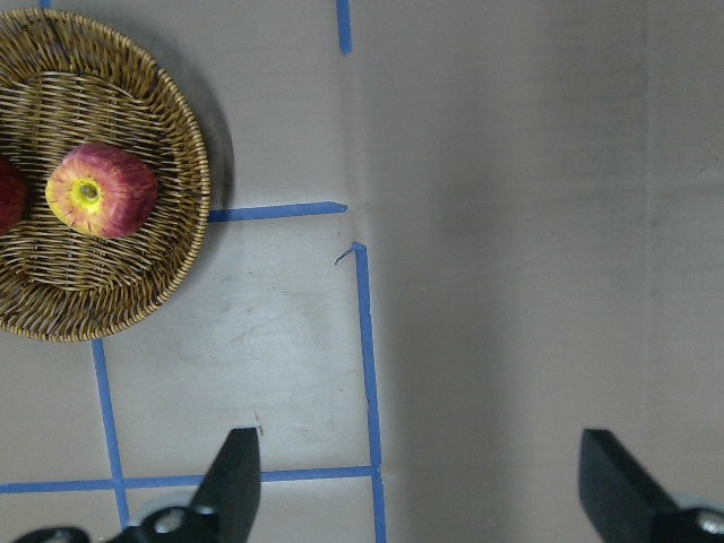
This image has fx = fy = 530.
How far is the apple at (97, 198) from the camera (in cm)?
37.8
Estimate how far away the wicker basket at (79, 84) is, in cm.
40.0
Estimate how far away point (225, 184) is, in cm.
43.9
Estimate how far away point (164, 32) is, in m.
0.418
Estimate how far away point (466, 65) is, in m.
0.415
